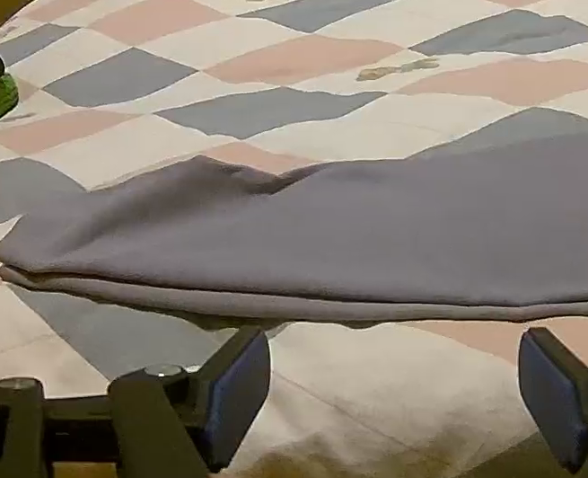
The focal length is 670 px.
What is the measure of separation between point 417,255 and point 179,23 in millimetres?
609

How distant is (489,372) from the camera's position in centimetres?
30.2

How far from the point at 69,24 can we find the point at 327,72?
19.45 inches

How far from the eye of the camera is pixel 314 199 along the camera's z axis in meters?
0.441

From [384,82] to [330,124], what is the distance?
9.1 centimetres

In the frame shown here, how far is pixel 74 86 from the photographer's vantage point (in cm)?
80.9

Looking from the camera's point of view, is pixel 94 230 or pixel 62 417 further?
pixel 94 230

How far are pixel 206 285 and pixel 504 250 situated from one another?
0.561ft

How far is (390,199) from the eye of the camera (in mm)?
425

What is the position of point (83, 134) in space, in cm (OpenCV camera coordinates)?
(-21.4, -10.1, 64.9)

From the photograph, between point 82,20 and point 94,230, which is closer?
point 94,230

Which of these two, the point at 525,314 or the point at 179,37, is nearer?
the point at 525,314

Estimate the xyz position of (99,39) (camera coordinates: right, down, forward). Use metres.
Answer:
(-0.279, -0.271, 0.884)

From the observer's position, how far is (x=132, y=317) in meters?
0.387

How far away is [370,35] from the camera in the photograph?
723 millimetres

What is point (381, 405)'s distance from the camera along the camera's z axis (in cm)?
31.0

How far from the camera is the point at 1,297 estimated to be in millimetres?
419
